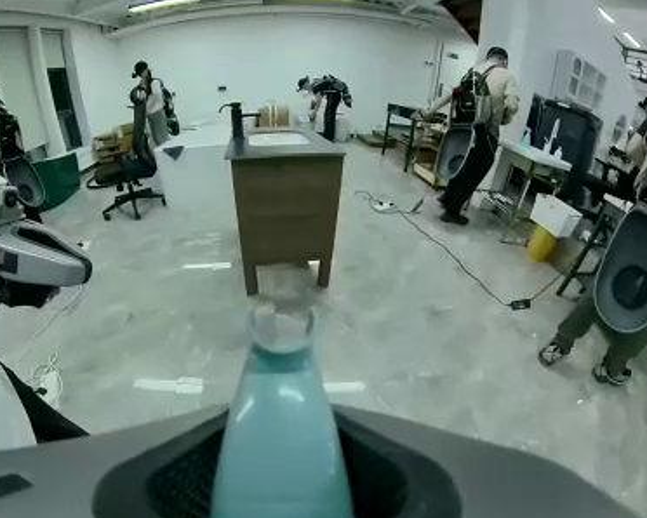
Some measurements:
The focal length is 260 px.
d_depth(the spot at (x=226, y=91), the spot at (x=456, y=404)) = 11 feet
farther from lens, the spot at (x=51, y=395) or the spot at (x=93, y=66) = The spot at (x=93, y=66)
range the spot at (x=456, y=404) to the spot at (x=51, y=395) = 6 feet
